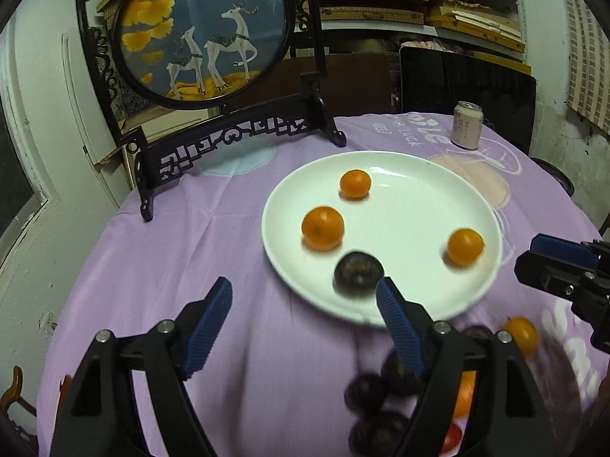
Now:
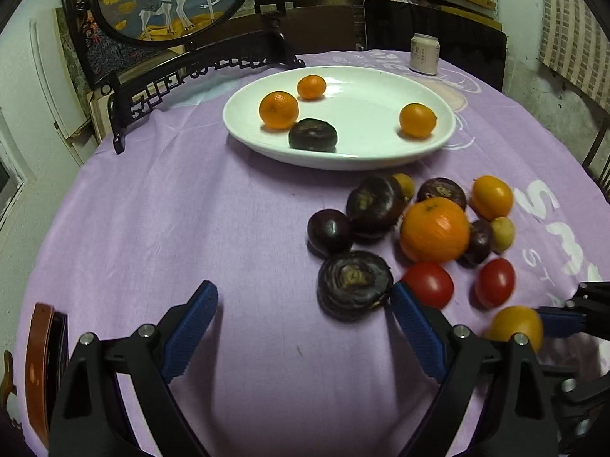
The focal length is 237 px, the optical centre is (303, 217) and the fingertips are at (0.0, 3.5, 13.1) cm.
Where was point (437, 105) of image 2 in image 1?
[485, 220]
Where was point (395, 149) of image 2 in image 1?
[441, 291]
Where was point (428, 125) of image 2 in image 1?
[475, 253]
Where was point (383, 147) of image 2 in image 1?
[429, 286]
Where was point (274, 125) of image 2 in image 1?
[317, 247]
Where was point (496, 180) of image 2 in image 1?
[526, 322]
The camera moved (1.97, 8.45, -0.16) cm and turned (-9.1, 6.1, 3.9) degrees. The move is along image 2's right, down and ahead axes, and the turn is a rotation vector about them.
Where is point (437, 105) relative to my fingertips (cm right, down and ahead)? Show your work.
In image 1: (485, 220)
Lens distortion: too large to triangulate
Estimated depth ≈ 22.6 cm
Right of the camera ≈ 15.9 cm
Down from the camera ≈ -13.3 cm
Offset = (right, down, depth) - fingertips = (15.9, -13.3, 22.6) - (0.0, 3.5, 13.1) = (15.9, -16.8, 9.5) cm
Would the fingertips close on that exact spot? no
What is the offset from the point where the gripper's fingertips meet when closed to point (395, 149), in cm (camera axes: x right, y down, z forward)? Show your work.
In image 1: (441, 291)
Lens distortion: too large to triangulate
Estimated depth ≈ 20.2 cm
Right of the camera ≈ 8.5 cm
Down from the camera ≈ -6.3 cm
Offset = (right, down, depth) - fingertips = (8.5, -6.3, 20.2) - (0.0, 3.5, 13.1) = (8.5, -9.8, 7.1) cm
Would the fingertips close on that exact spot? no
